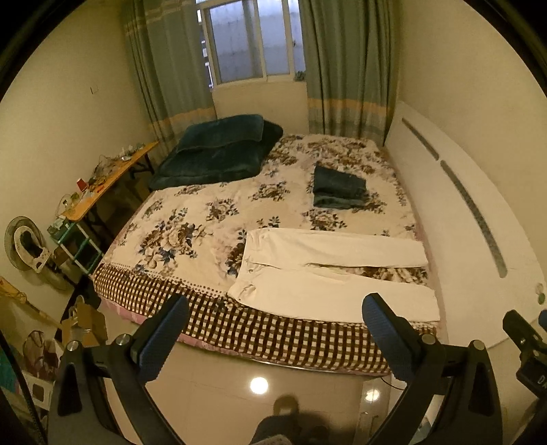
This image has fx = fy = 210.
which is deeper the spot at pixel 140,92 or the spot at pixel 408,216
Use a full sentence.
Answer: As for the spot at pixel 140,92 and the spot at pixel 408,216, the farther away is the spot at pixel 140,92.
The bed at 204,219 — depth? Use a full sentence.
Answer: The bed at 204,219 appears at a camera distance of 1.21 meters.
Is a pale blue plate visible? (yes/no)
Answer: no
